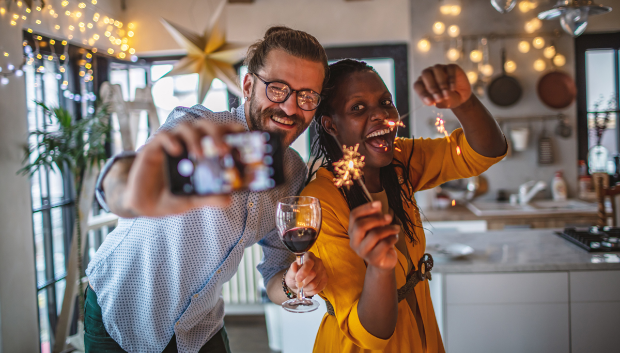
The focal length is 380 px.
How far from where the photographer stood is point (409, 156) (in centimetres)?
123

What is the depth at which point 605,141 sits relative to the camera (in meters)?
3.68

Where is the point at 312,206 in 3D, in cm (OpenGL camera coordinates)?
(1, -7, -94)

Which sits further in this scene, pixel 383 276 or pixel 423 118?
pixel 423 118

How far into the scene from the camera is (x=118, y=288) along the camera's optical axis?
45.1 inches

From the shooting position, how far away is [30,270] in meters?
2.49

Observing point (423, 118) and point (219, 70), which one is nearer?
point (219, 70)

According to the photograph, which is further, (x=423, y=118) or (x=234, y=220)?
(x=423, y=118)

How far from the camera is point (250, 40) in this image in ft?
12.0

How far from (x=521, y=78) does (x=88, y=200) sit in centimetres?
385

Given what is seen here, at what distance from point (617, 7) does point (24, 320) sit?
542 cm

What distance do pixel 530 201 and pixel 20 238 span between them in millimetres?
4084

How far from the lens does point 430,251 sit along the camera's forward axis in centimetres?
200

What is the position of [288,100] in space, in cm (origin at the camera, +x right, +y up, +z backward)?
(-6, 21, -102)

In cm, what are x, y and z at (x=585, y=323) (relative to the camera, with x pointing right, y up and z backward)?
(129, -69, -179)

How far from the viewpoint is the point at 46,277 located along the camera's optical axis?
2.71 m

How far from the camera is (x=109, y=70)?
351cm

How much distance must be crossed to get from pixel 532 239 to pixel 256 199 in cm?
181

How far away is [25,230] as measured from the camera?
2.45 m

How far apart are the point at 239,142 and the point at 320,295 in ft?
2.21

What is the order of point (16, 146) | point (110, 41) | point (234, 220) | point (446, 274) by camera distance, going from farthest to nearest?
point (110, 41), point (16, 146), point (446, 274), point (234, 220)

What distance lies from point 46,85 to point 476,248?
3.08m

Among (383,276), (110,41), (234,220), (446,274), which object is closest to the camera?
(383,276)
